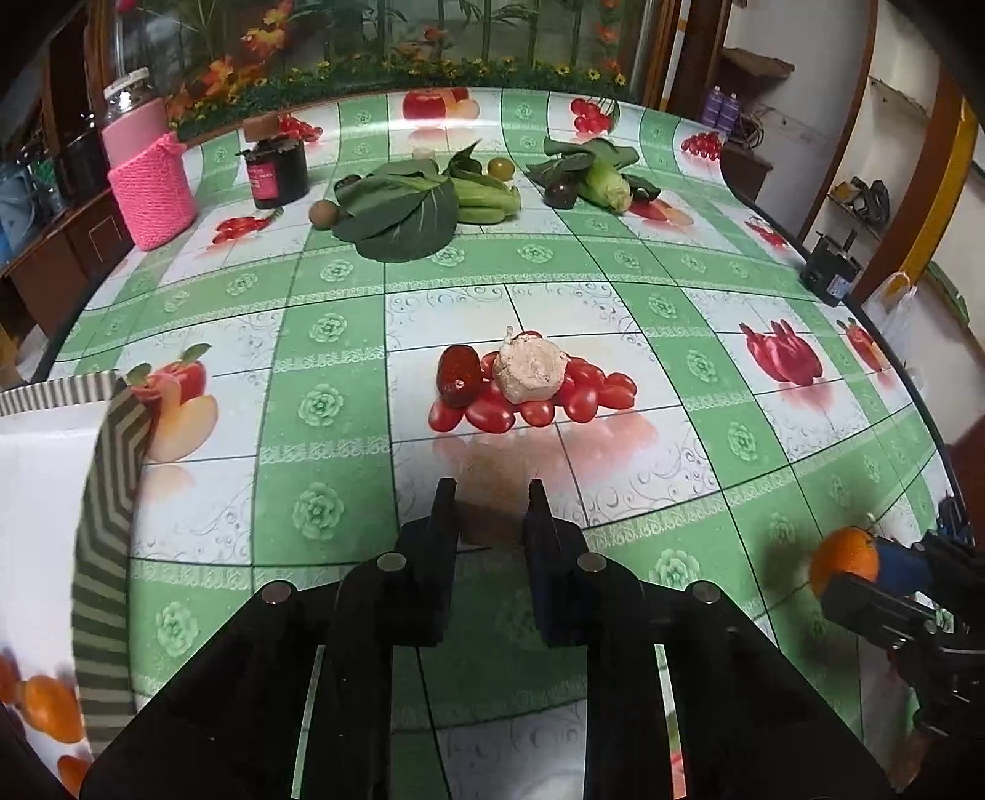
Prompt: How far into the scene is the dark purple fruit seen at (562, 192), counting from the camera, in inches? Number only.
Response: 10.9

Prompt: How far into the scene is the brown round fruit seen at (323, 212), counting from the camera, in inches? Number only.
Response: 9.2

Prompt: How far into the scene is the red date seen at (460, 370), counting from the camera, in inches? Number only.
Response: 6.0

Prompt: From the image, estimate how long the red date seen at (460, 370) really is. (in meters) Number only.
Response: 0.027

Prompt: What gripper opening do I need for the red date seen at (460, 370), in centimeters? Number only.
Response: 1.8

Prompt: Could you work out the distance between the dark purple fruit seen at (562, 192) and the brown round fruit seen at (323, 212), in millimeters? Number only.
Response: 190

